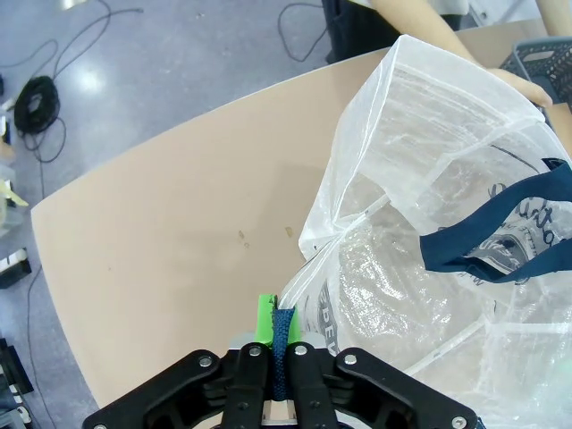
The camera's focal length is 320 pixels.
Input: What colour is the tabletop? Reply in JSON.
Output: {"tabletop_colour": "beige"}
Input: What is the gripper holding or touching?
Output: The gripper is holding a dark blue strap attached to the clear bag.
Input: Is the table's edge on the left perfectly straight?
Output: No, it's curved.
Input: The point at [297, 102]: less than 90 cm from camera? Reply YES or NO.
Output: YES
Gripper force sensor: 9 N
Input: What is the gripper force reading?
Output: The gripper force sensor reads 9 N.
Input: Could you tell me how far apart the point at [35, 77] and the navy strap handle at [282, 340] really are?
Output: around 218.3 cm
